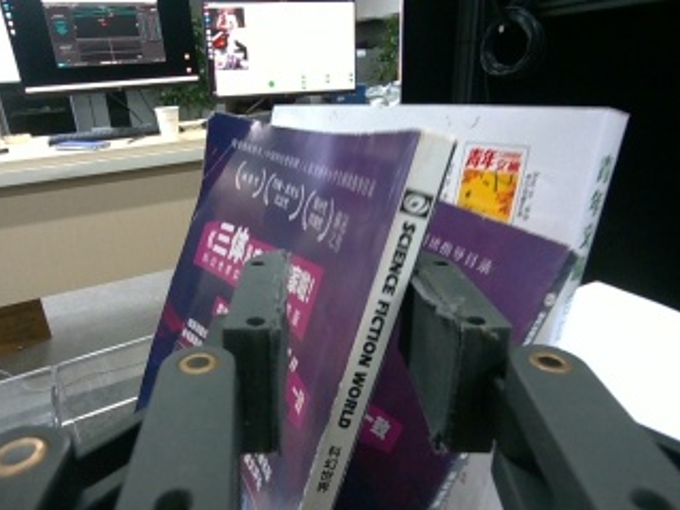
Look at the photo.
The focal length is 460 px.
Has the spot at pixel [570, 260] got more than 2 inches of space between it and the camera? yes
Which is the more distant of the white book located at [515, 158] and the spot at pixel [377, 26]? the spot at pixel [377, 26]
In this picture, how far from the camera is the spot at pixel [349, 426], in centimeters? roughly 8.9 centimeters
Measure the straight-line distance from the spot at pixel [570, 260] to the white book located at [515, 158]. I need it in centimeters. roughly 6.1 centimeters
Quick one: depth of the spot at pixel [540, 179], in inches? roughly 6.6 inches
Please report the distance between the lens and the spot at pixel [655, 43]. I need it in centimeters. roughly 107.3 centimeters
